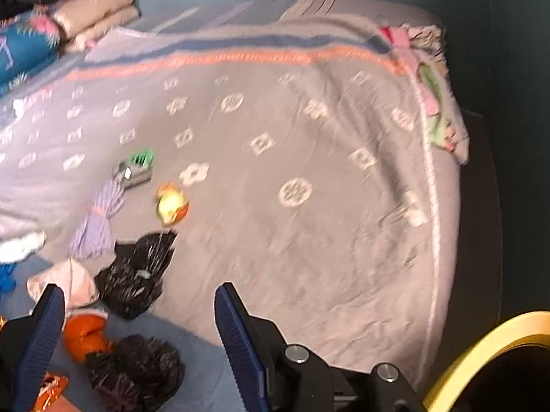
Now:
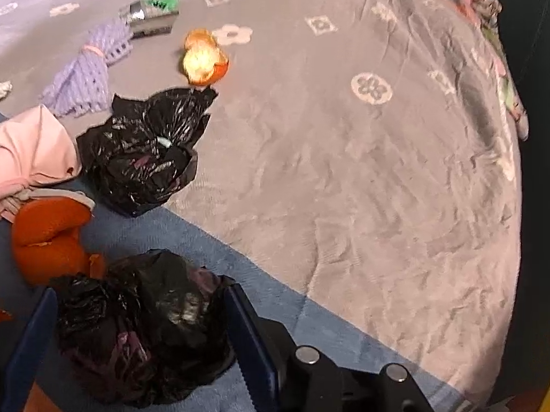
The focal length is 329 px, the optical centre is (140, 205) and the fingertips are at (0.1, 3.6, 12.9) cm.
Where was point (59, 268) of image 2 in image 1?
[91, 350]
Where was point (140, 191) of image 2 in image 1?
[131, 305]
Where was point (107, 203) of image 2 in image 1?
[115, 314]
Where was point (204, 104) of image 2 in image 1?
[168, 244]
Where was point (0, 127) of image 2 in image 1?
[47, 273]
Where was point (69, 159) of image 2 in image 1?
[91, 291]
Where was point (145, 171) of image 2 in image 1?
[131, 294]
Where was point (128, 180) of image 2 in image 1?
[123, 301]
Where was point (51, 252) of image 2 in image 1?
[86, 343]
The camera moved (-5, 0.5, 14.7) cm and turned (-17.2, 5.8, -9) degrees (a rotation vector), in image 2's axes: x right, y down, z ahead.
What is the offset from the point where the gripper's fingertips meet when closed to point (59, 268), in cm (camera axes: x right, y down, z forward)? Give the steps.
In image 1: (91, 350)
Lens distortion: too large to triangulate
Depth ≈ 16.6 cm
Right of the camera ≈ -4.2 cm
Down from the camera ≈ 3.3 cm
Offset = (right, down, depth) - fingertips = (-4.2, 3.3, 16.6) - (0.1, 3.6, 12.9) = (-4.3, -0.3, 3.7) cm
Between the fingers? no
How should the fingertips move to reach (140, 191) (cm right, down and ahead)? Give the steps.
In image 1: (131, 305)
Lens distortion: small
Without the rotation = (131, 305) rotated by (17.2, -5.8, 9) degrees = (91, 199)
Parallax in x = 91 - 140 = -49 px
Pixels from centre = 91 - 140 = -49 px
Depth = (focal length × move right - pixels from centre × move ahead) / parallax = (329 × (-5) - (-49) × 14.7) / (-49) = (-1645 - (-720.3)) / (-49) = -924.7 / (-49) = 18.9 cm
Right of the camera = (x - centre x) × depth / focal length = (140 - 140) × 18.9 / 329 = 0.0 cm
Down from the camera = (y - centre y) × depth / focal length = (191 - 205) × 18.9 / 329 = -0.8 cm
Offset = (right, down, depth) - fingertips = (0.0, -0.8, 18.9) - (0.1, 3.6, 12.9) = (-0.1, -4.4, 6.0) cm
Between the fingers? no
